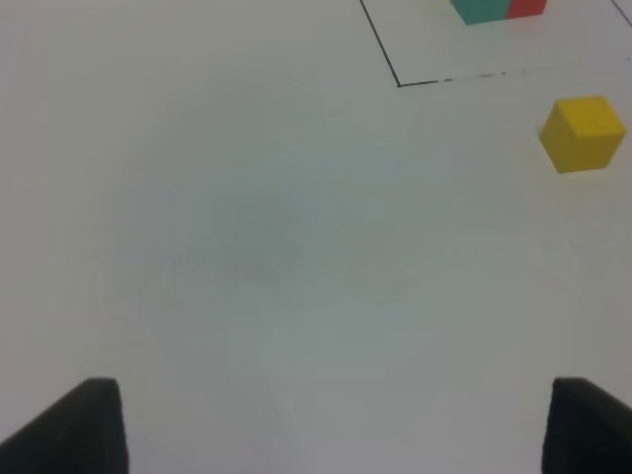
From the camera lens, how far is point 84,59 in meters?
0.55

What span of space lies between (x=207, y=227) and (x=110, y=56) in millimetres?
204

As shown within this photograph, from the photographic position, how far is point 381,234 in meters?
0.45

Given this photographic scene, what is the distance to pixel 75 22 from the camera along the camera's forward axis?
0.57 m

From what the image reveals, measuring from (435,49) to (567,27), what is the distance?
13.1 centimetres

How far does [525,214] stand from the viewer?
0.46 m

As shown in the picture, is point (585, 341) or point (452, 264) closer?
point (585, 341)

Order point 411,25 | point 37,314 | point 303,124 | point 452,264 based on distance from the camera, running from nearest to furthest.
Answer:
point 37,314, point 452,264, point 303,124, point 411,25

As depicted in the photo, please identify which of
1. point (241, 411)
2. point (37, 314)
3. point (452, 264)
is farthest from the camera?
point (452, 264)

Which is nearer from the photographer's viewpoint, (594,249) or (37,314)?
(37,314)

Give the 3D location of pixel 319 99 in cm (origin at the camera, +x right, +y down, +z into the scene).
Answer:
(0.3, -11.3, 52.7)

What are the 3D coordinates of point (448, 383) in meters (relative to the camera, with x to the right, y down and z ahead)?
(0.080, 0.088, 0.383)

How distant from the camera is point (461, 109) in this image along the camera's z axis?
1.723 ft

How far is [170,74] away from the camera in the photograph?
0.54 m

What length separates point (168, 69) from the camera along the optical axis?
21.31 inches

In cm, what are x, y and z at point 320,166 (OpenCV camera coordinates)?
(0.3, -5.3, 48.3)

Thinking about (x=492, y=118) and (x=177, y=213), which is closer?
(x=177, y=213)

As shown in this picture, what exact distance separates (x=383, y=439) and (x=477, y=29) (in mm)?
395

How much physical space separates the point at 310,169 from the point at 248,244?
0.08 meters

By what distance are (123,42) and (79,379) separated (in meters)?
0.31

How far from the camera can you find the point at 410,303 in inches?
16.33

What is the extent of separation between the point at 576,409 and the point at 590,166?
422 millimetres

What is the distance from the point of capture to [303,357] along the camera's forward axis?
0.39 metres
